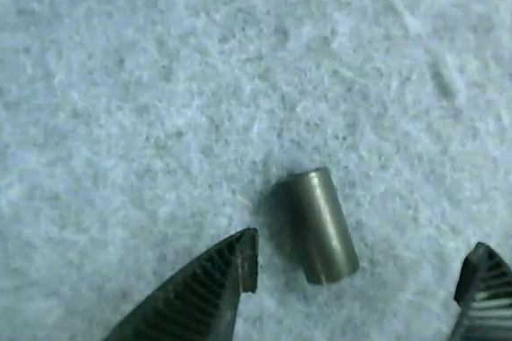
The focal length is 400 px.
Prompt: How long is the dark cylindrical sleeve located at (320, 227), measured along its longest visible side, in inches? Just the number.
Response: 1.3

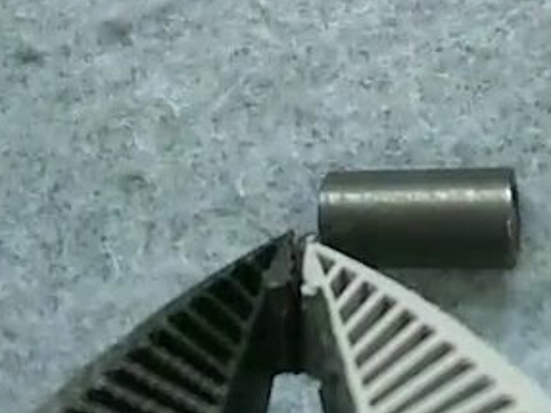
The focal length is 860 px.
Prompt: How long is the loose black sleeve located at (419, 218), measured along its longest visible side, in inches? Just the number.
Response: 1.4

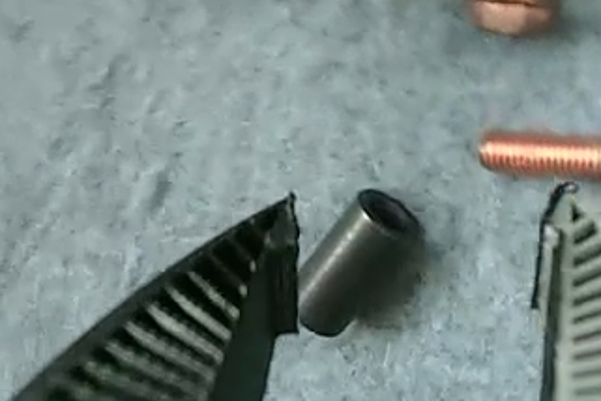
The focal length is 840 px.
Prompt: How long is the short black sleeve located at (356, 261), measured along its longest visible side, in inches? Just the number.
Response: 1.5

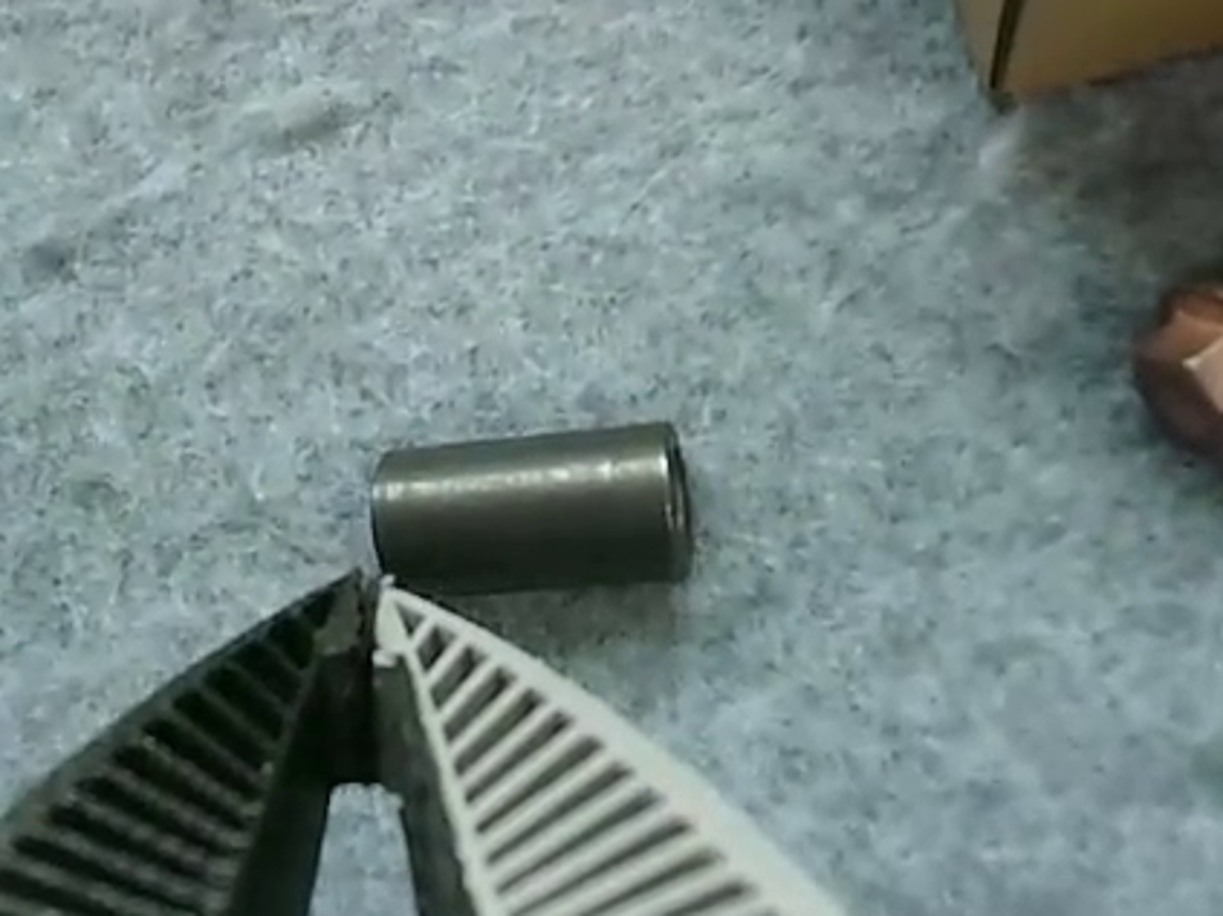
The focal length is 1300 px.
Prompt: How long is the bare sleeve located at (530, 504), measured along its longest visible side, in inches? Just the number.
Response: 1.4

